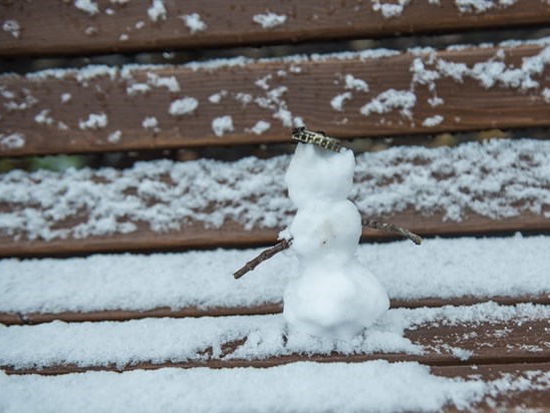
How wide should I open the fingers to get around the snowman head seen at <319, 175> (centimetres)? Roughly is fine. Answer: 5
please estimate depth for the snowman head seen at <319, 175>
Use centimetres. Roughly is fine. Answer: 47
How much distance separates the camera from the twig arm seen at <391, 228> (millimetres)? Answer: 497
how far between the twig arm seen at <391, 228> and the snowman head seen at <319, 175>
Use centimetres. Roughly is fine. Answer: 7
